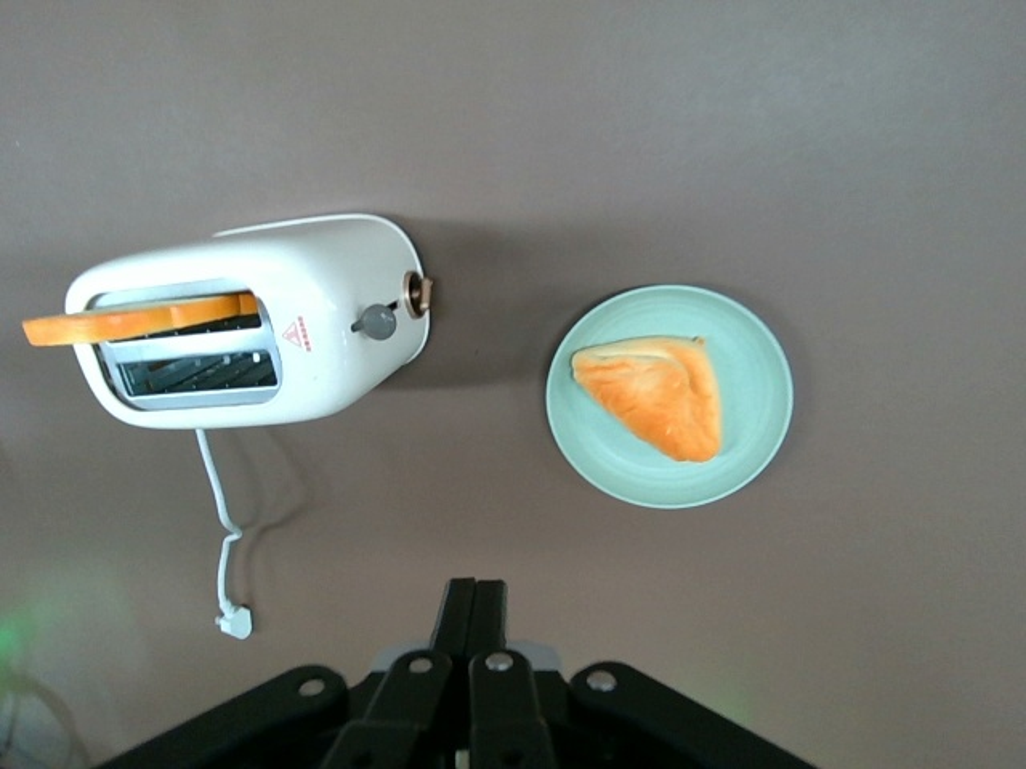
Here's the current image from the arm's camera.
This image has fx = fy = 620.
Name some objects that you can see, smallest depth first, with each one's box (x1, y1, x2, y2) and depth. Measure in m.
- orange bread slice: [22, 292, 258, 346], 0.352 m
- white toaster: [66, 215, 431, 429], 0.403 m
- orange bread slice: [571, 336, 721, 461], 0.489 m
- light blue plate: [547, 285, 794, 508], 0.505 m

